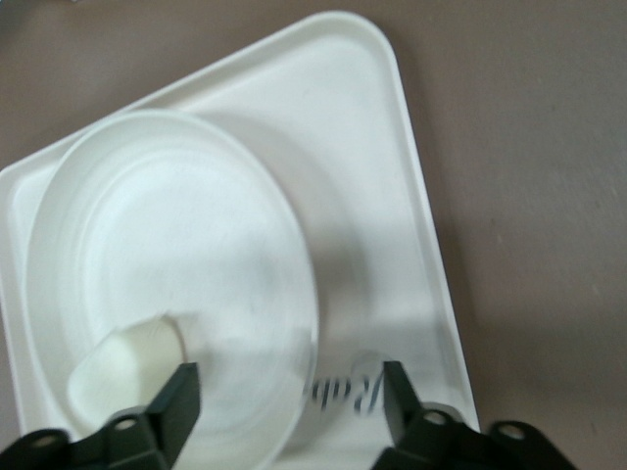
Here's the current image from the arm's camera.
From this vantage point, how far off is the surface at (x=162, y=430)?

It's 11.6 cm away.

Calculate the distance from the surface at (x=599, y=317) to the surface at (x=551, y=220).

Approximately 3.9 cm.

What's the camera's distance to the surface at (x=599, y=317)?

That's 13.6 cm.

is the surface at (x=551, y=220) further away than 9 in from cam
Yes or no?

No

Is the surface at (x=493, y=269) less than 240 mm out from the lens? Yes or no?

Yes

